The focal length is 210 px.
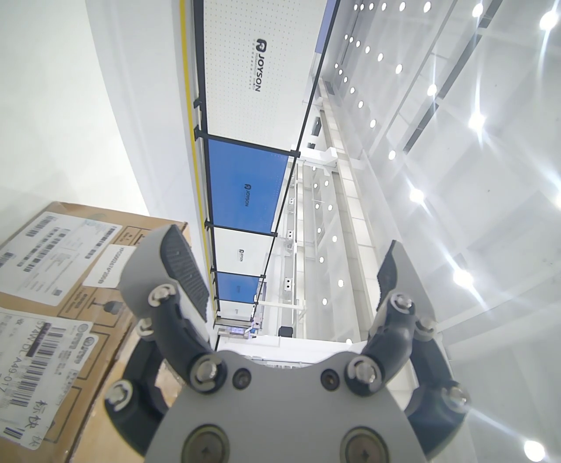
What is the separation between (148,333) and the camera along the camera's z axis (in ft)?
0.24

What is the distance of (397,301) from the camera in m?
0.08

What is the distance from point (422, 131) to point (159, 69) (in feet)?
19.62

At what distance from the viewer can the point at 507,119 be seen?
342.3 cm

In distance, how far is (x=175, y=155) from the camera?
1.89 metres

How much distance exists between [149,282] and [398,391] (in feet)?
21.18

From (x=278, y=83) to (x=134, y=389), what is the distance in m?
2.31

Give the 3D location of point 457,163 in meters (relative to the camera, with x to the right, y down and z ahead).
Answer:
(3.644, -1.454, 4.317)

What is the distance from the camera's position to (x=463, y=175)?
4180 mm

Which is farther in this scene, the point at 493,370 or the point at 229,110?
the point at 493,370

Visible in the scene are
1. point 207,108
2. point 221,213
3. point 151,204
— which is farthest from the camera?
point 221,213

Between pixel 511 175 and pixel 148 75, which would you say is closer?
pixel 148 75

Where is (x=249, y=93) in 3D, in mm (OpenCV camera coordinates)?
(-358, -1310, 1955)

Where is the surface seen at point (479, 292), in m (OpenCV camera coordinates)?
(3.650, 1.161, 3.775)

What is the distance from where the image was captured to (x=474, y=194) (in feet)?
13.10

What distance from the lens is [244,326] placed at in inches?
236.88

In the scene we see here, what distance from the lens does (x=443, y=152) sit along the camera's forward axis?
4628 millimetres

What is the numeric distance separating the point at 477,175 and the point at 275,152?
4.20m

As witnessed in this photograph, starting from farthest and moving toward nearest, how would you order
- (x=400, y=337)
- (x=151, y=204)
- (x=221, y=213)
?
(x=221, y=213), (x=151, y=204), (x=400, y=337)

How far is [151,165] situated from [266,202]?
5.097ft

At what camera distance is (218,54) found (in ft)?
5.72

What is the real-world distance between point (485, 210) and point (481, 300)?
67.09 inches

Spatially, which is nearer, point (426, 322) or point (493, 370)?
point (426, 322)
